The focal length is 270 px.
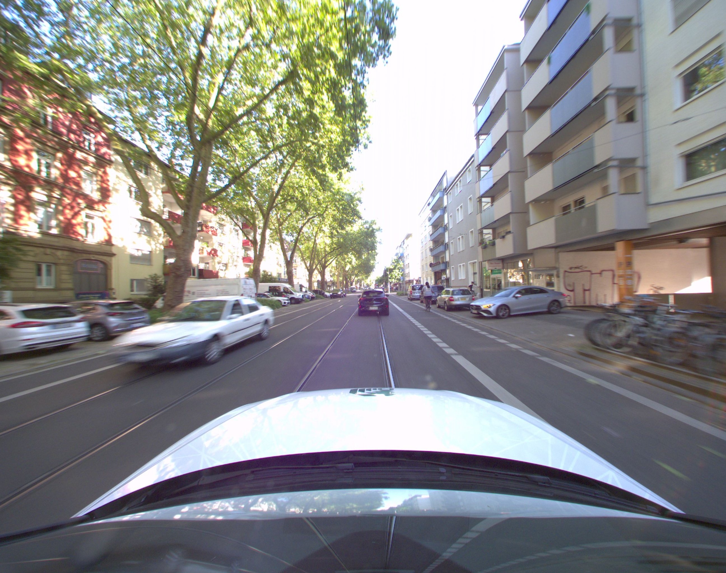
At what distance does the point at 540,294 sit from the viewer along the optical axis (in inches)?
506

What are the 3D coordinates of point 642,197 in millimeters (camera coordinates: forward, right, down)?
(10702, 10825, -3390)

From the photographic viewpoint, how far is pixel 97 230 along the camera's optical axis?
830 inches

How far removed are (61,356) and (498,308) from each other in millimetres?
15180

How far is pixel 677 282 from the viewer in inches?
618

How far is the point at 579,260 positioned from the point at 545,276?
6.48 feet

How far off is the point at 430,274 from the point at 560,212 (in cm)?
3608

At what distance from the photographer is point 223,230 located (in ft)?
128

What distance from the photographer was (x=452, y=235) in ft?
117

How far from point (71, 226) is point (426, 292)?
81.9 ft

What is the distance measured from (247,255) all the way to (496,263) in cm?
3975

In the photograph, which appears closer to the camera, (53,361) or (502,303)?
(53,361)

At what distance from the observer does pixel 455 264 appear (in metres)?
35.1

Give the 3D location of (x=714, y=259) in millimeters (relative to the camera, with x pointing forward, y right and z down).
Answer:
(11749, 14974, -1075)

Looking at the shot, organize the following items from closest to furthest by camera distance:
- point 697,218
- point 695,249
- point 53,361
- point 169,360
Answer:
point 169,360, point 53,361, point 697,218, point 695,249

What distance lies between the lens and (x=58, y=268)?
1812 cm

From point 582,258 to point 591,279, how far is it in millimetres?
1306

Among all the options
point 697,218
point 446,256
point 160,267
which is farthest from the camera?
point 446,256

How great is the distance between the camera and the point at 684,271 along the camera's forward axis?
51.6 ft

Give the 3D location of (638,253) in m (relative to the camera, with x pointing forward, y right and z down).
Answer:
(15.80, 15.74, -1.81)

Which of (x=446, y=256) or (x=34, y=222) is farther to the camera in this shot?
(x=446, y=256)

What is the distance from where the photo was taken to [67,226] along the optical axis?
1870cm
